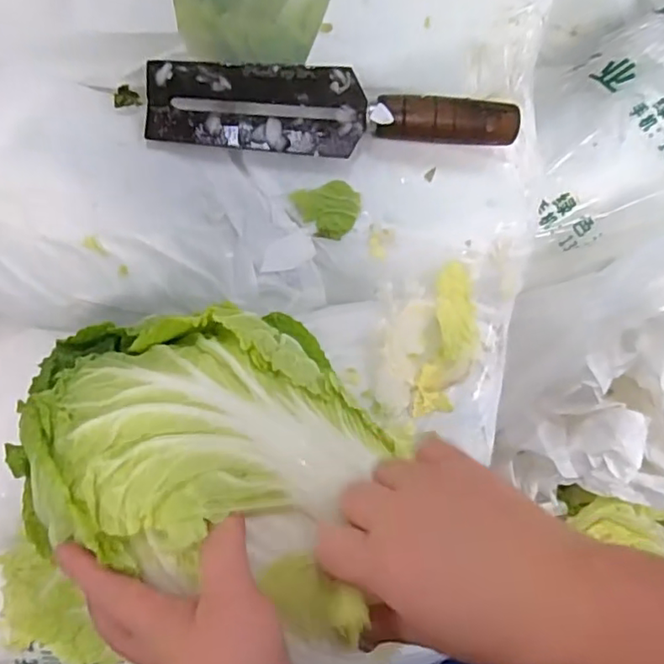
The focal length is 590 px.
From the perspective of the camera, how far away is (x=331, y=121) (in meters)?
0.405

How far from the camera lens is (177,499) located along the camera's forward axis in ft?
0.933

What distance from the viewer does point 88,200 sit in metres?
0.397

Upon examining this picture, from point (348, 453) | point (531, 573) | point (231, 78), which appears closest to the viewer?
point (531, 573)

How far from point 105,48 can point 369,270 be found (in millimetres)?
228

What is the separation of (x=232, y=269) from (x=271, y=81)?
0.130m

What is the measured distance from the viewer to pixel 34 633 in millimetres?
476

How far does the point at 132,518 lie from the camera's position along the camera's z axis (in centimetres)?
28.6

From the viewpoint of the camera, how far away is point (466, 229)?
1.433ft

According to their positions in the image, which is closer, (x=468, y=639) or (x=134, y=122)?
(x=468, y=639)

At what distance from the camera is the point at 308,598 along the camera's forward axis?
0.295 metres

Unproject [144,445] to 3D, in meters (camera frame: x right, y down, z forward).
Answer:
(-0.094, 0.057, 0.297)

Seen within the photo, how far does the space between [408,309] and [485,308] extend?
72 mm

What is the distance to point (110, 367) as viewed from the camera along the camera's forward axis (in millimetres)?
330

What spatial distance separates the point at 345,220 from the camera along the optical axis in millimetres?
424

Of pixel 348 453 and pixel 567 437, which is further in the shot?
pixel 567 437

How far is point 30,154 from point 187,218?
10.5 cm

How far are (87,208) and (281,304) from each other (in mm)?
147

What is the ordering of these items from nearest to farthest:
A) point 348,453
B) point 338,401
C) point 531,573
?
point 531,573, point 348,453, point 338,401

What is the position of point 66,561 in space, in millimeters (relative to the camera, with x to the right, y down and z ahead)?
(-139, 120, 310)

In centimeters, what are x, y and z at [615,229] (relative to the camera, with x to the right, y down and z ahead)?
(27.6, -9.9, 57.8)

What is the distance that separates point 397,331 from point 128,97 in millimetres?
245

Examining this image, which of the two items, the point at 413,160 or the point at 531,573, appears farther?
the point at 413,160
